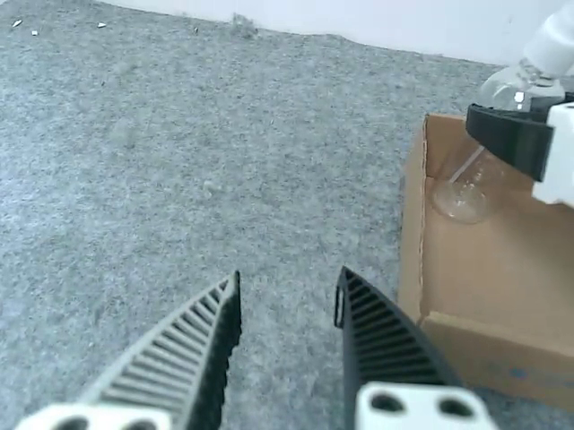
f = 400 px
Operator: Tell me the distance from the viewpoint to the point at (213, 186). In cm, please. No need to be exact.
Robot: approx. 29cm
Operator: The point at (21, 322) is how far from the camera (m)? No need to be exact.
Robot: approx. 0.22m
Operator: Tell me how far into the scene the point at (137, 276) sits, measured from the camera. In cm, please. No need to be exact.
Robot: approx. 24cm
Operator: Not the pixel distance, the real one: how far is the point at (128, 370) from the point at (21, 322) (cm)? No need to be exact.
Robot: approx. 18cm
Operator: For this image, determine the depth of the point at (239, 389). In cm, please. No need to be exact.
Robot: approx. 19cm
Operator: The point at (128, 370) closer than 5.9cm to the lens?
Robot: nope
